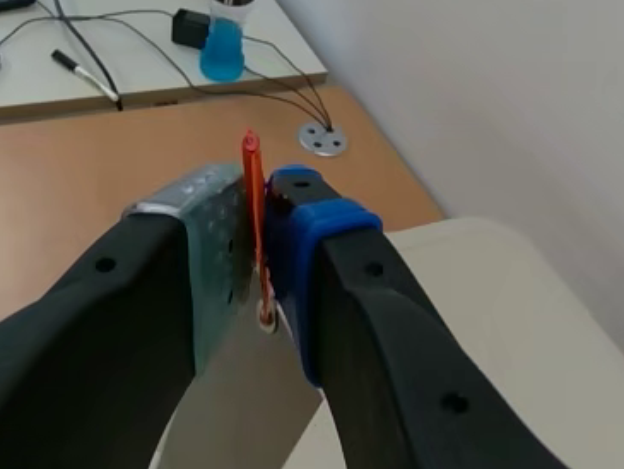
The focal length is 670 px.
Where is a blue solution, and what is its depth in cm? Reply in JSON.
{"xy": [221, 57], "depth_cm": 101.8}
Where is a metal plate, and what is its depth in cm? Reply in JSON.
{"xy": [317, 139], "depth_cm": 98.4}
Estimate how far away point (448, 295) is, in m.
0.543
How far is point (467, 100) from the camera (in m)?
0.852
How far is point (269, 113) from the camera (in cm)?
100.6
